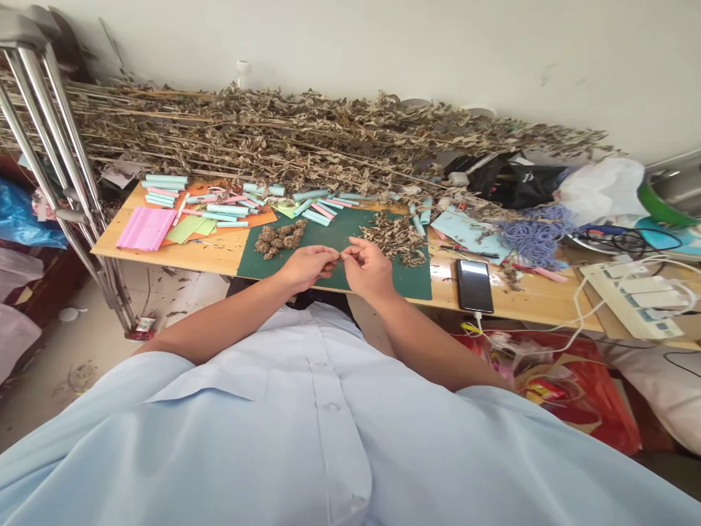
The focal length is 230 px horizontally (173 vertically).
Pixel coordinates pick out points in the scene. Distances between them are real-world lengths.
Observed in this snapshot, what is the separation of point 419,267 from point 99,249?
2.464 ft

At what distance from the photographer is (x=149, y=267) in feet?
3.23

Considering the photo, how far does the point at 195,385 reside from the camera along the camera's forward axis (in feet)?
0.58

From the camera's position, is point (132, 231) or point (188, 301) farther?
point (188, 301)

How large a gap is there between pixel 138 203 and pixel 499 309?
0.93m

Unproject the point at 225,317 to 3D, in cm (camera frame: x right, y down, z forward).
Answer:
(-19.0, 11.2, 32.2)

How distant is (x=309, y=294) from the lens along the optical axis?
69.3cm

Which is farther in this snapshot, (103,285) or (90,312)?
(90,312)

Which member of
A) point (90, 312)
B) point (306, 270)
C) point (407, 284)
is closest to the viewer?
point (306, 270)

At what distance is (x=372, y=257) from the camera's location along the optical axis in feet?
1.39

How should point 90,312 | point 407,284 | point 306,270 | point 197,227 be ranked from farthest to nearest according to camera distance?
point 90,312, point 407,284, point 197,227, point 306,270

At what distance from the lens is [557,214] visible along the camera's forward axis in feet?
2.35

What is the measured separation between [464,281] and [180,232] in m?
0.69

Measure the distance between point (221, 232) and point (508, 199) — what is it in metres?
0.71

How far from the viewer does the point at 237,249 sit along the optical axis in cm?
49.0

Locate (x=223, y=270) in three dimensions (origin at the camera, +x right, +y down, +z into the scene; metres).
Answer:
(-0.275, 0.023, 0.459)

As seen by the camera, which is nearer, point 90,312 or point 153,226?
point 153,226

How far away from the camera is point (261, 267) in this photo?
48.6 centimetres

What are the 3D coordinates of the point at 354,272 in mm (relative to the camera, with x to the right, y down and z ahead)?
(4, 22, 425)

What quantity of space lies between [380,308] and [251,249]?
31.6cm

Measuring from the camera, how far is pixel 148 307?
911mm

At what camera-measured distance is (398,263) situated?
2.015 ft

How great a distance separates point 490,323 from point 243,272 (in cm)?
139.5
